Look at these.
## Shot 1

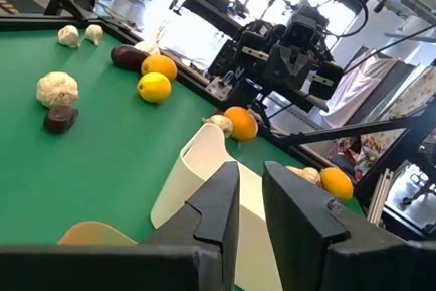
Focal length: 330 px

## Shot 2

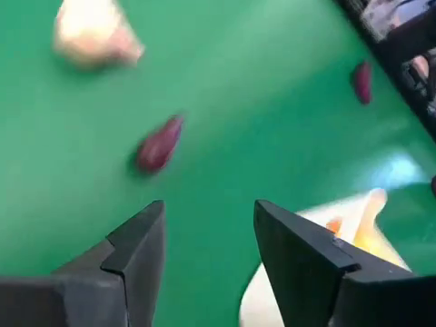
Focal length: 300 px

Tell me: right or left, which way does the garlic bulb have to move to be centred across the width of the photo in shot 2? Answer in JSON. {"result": "right"}
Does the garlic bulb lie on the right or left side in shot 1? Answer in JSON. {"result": "left"}
